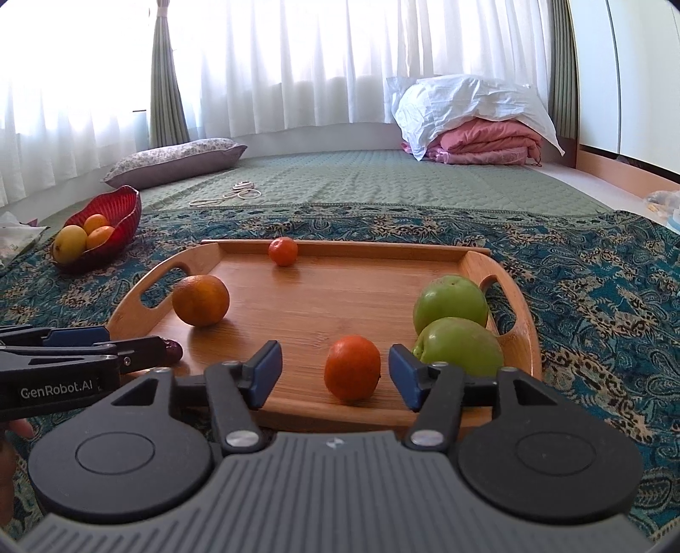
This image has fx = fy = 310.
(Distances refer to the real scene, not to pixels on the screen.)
(1) I'd like to know the distance between the point at 579,119 and the point at 447,98.
Solution: 2.5 feet
(2) farther from camera: the point at 248,82 or the point at 440,43?
Solution: the point at 248,82
(3) Give me the difference in range between the point at 381,109 and the point at 531,211, the first being farther.
Solution: 2.9 feet
(4) Estimate the camera's range to the point at 579,119.
Solution: 3.7 feet
(5) Tell me the distance between the camera and the point at 447,98.
Solution: 3.7 feet
